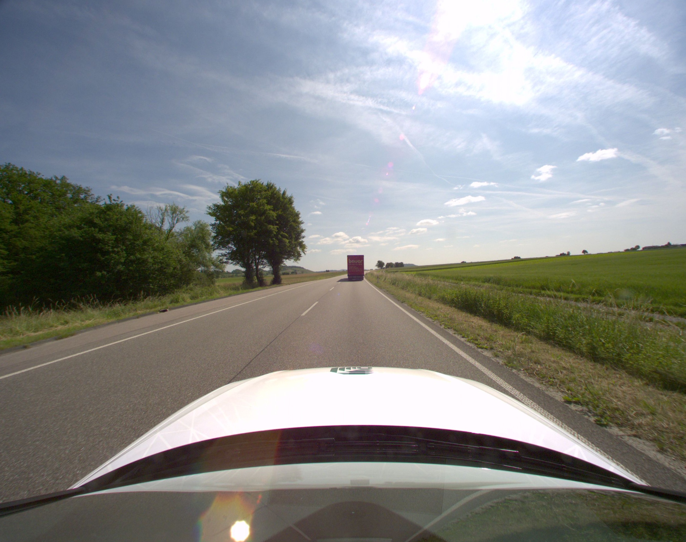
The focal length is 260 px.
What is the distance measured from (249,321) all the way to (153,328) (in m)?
2.74

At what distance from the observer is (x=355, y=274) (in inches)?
1525

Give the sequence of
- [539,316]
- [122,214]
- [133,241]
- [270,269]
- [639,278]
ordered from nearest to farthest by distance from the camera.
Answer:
[539,316] → [639,278] → [122,214] → [133,241] → [270,269]

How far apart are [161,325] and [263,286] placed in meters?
23.3

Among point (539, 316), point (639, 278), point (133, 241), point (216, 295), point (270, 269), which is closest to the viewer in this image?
point (539, 316)

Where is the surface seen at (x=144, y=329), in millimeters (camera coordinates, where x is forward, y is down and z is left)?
(7647, 1759, 6063)

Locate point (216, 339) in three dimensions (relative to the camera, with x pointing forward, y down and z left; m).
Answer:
(6.08, 1.64, 3.12)

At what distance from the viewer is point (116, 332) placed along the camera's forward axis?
24.0 feet

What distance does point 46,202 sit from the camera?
126ft

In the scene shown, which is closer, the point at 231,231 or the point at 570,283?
the point at 570,283

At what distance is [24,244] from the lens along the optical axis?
28.3 metres

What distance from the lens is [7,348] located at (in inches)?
233

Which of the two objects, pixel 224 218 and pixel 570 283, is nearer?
pixel 570 283

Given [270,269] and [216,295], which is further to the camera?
[270,269]

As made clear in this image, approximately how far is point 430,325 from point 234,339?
199 inches

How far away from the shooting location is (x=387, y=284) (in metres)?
28.0

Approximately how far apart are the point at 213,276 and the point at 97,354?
39360mm

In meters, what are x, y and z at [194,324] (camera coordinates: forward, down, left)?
(7.90, 1.68, 4.73)

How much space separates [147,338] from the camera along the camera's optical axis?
6342mm

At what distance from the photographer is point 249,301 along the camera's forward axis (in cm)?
1457

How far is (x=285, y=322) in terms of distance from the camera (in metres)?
7.84

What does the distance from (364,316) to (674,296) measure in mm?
12491

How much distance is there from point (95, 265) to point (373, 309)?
26.9m
